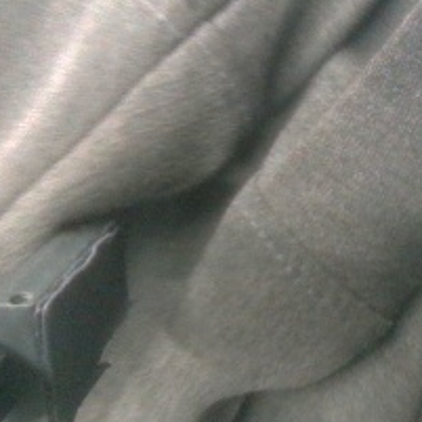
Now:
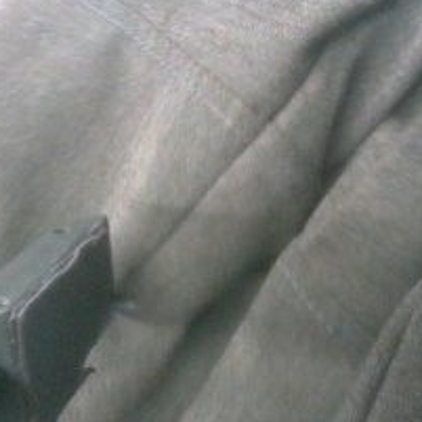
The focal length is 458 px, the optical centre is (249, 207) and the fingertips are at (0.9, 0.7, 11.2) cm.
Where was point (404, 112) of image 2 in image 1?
[361, 44]
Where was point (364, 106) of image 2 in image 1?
[316, 30]
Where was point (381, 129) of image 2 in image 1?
[335, 60]
